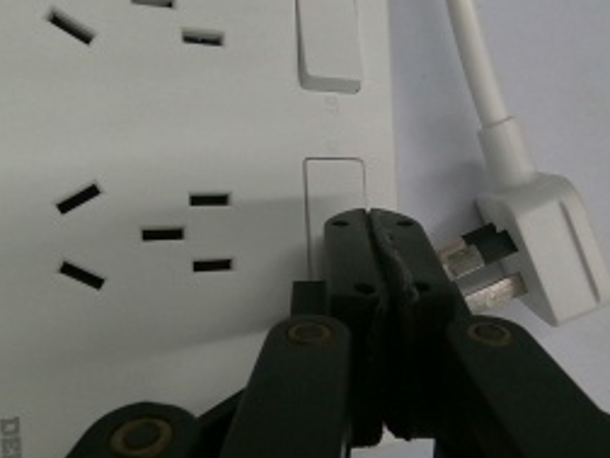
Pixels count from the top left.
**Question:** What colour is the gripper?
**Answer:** Black

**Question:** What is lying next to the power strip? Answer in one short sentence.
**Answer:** A plug with a cable is lying next to the power strip.

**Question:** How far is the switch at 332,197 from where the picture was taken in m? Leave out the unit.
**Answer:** 0.111

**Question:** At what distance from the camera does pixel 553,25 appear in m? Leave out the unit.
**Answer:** 0.168

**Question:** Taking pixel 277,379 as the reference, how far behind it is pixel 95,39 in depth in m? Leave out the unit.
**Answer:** 0.035

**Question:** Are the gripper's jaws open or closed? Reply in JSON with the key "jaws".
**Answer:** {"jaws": "closed"}

